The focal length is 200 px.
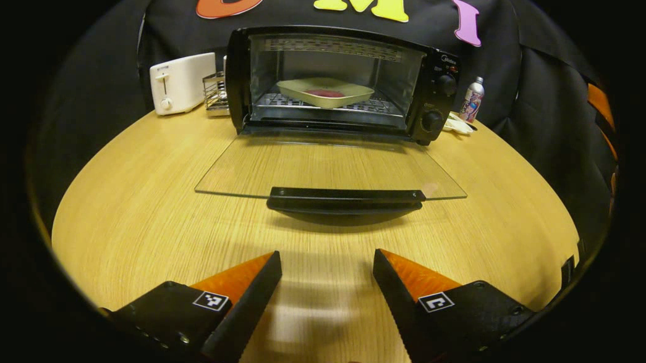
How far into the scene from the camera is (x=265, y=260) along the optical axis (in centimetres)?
12.7

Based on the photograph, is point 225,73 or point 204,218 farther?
point 225,73

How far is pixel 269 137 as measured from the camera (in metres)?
0.294

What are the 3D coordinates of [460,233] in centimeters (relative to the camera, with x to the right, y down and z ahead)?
(15.1, 6.8, 17.3)

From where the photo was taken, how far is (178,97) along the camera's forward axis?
31.6 centimetres

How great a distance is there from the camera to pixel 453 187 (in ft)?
0.762

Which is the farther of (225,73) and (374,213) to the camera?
(225,73)

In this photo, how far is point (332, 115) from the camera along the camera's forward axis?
28.7 centimetres

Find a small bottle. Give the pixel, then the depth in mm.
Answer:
(471,100), 443 mm

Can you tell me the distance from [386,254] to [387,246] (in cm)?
3.1

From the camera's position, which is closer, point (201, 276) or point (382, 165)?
point (201, 276)

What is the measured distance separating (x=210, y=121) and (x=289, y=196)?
30.8cm

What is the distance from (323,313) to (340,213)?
0.302 ft

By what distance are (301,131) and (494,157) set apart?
1.418 feet

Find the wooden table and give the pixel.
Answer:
(141, 206)

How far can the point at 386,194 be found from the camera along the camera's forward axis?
0.516 ft

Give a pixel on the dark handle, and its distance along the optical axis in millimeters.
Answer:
[346, 196], 154 millimeters

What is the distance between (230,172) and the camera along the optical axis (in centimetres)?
22.5

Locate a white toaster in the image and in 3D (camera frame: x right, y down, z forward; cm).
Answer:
(180,82), at (-31.9, -24.1, 29.6)

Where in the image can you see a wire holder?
[216, 92]

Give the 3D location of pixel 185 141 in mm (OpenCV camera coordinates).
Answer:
(-238, -73, 272)

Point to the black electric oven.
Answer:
[334, 78]

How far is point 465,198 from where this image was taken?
0.217 metres
